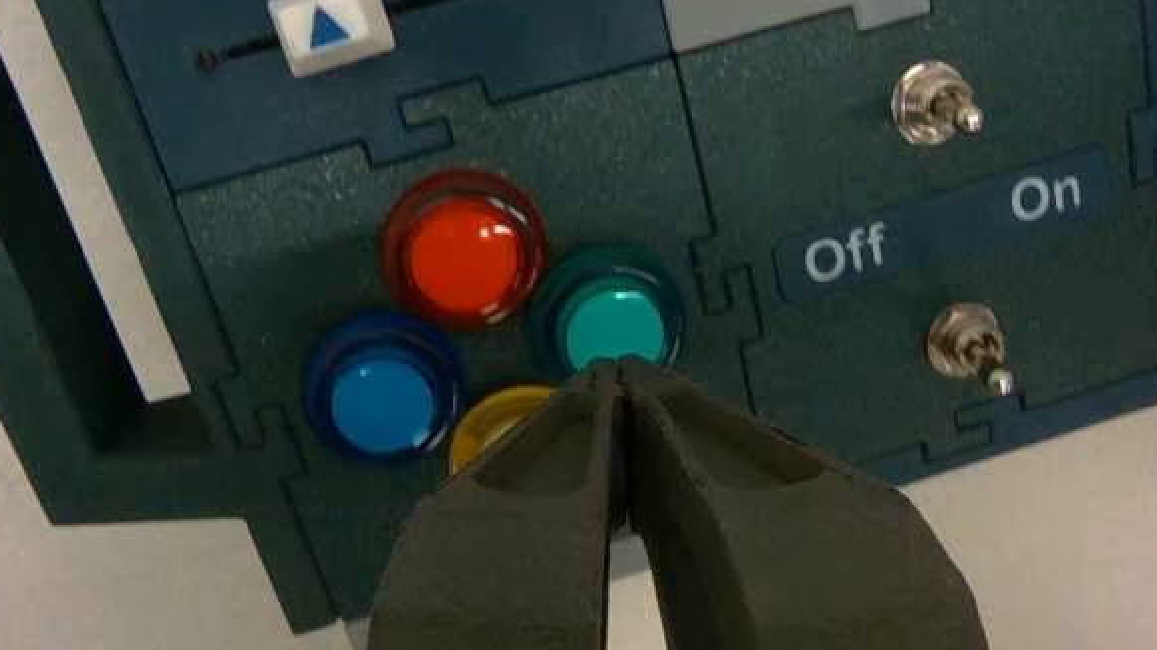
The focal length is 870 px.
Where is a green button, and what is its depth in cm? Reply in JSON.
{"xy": [613, 323], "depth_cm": 17.0}
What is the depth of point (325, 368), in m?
0.168
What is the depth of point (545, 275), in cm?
17.4
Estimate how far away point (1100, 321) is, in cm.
19.3
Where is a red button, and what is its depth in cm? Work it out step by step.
Pixel: (464, 255)
Edge pixels: (390, 210), (538, 283)
Span in pixels = √((538 − 390)² + (283 − 210)²) = 165 px
Real span ≈ 3.2 cm
Distance = focal length × real span / span in pixels = 870 × 3.2 / 165 = 16.9 cm
